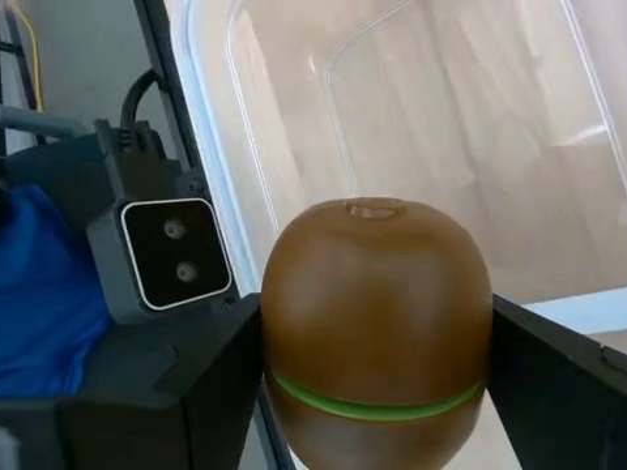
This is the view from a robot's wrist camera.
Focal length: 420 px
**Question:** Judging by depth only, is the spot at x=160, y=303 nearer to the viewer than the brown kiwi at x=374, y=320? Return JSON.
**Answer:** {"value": false}

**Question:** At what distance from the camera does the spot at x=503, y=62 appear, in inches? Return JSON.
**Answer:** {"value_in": 5.1}

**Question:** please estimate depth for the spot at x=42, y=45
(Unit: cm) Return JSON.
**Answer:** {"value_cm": 178.5}

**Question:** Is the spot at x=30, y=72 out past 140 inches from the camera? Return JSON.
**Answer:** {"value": false}

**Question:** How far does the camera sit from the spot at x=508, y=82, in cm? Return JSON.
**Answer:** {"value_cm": 13.0}

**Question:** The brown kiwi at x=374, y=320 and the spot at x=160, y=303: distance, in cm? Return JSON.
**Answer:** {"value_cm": 10.0}

